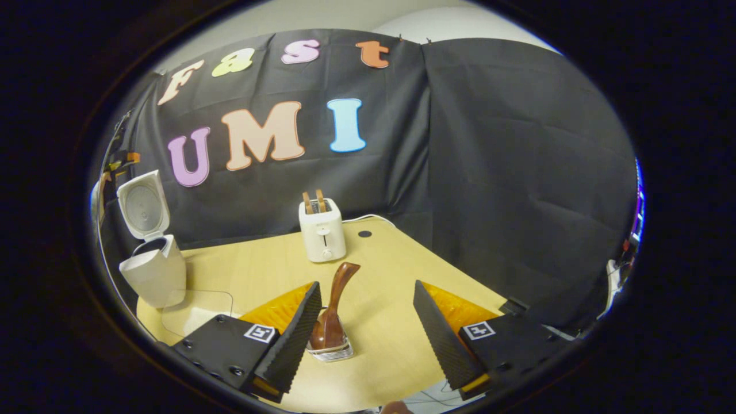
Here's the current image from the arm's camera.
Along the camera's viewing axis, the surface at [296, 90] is 62 centimeters out.
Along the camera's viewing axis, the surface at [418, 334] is 29 centimeters out.
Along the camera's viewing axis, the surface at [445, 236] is 95 centimeters out.
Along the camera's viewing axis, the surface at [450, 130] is 78 centimeters out.
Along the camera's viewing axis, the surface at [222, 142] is 57 centimeters out.
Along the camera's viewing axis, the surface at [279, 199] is 78 centimeters out.
